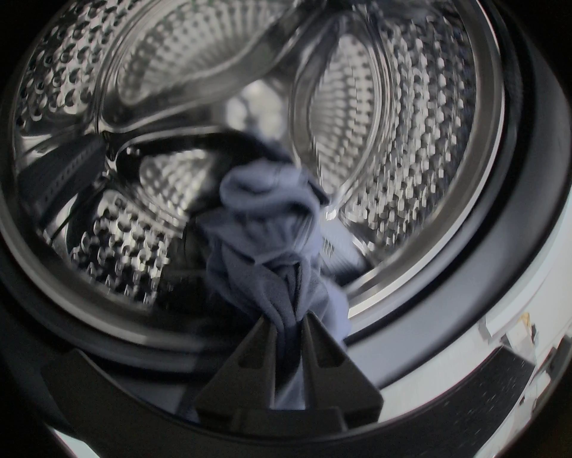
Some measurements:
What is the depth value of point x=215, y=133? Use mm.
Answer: 183 mm
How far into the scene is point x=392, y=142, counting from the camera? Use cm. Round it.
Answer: 24 cm
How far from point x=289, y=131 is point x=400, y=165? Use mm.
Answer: 211 mm
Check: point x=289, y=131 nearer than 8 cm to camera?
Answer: No
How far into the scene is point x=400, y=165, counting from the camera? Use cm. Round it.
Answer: 23 cm
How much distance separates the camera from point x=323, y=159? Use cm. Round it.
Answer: 28 cm
